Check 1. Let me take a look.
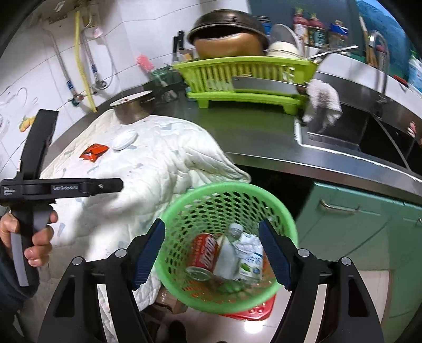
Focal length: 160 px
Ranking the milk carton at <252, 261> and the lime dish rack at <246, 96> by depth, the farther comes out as the lime dish rack.
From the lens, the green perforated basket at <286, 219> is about 11.0 in away.
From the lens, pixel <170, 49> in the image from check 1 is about 25.2 in away.
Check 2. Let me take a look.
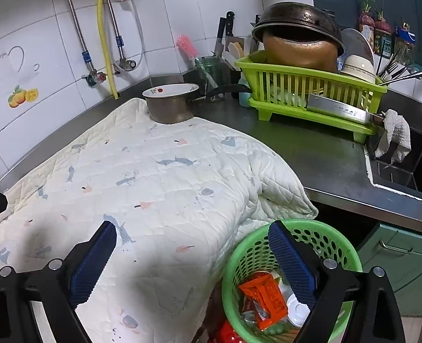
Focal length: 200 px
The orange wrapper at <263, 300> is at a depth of 12.4 in.
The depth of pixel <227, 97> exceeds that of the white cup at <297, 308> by 16.1 in.
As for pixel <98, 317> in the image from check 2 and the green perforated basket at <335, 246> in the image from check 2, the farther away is the green perforated basket at <335, 246> in the image from check 2.
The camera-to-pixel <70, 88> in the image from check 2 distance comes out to 18.7 in.
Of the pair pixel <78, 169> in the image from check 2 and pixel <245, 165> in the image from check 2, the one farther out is pixel <78, 169> in the image from check 2.
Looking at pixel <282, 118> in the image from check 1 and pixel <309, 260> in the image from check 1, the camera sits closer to pixel <309, 260> in the image from check 1.
